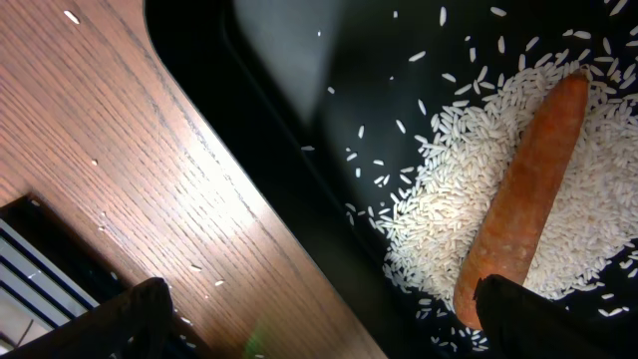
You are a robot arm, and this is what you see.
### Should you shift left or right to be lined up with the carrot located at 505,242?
right

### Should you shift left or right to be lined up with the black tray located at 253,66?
left

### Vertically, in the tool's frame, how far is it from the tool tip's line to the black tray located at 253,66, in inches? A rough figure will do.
2 up

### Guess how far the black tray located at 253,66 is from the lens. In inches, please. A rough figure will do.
6

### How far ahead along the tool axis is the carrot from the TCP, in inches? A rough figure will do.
2

